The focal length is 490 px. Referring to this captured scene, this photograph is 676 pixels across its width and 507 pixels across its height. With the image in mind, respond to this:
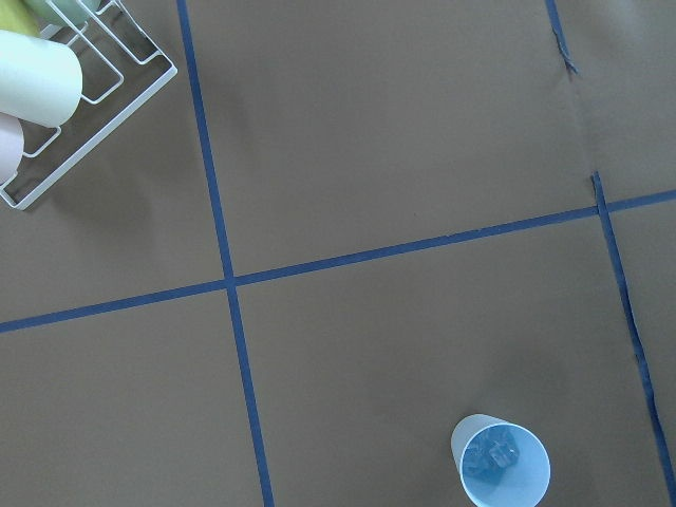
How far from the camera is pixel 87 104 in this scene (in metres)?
0.530

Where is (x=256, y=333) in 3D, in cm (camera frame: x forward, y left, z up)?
(50.9, 8.5, -8.0)

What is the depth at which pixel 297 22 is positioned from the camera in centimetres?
54.0

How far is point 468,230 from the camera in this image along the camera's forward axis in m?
0.517

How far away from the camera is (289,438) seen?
0.499 m

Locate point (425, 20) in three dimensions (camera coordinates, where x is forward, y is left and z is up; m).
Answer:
(0.538, -0.095, 0.259)

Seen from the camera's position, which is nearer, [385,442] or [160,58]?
[385,442]

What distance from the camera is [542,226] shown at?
20.31 inches

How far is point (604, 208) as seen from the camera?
51.7 cm

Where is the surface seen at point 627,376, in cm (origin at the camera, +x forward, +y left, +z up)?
(50.0, -29.5, -12.3)

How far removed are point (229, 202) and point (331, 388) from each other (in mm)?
221

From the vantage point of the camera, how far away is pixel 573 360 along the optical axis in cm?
50.2

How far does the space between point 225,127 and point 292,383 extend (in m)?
0.281

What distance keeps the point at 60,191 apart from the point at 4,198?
56 millimetres

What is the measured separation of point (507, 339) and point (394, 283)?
0.423 feet

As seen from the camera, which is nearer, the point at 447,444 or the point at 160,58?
the point at 447,444

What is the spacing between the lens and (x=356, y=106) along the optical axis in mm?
530

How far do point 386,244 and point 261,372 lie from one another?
18.5cm

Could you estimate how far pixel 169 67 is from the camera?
1.746 ft

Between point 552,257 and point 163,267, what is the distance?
40.8 centimetres
